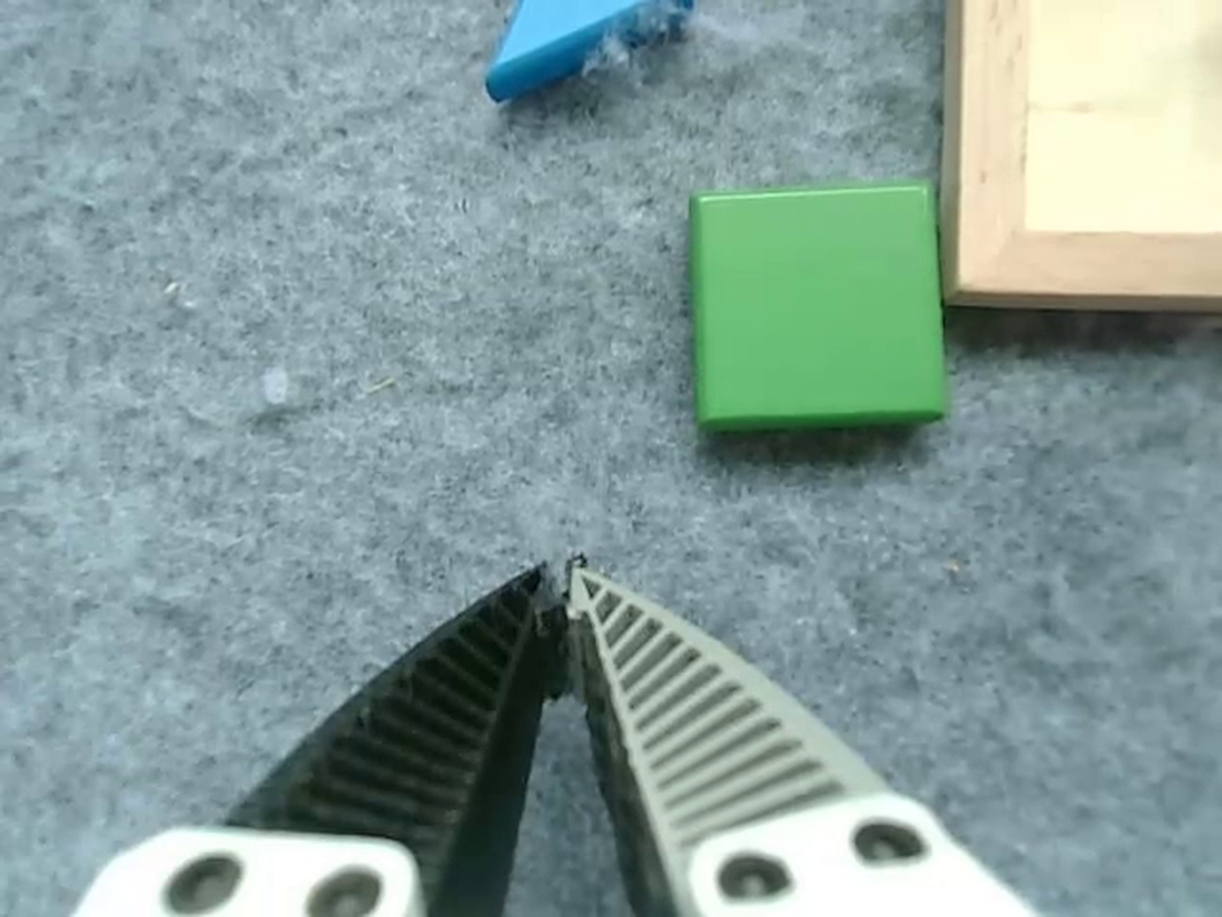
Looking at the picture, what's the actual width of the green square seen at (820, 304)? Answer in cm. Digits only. 3.5
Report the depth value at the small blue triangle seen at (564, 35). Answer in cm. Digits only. 13.0
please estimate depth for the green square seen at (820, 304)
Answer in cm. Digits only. 12.4
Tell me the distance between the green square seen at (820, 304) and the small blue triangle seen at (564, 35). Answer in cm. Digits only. 5.6
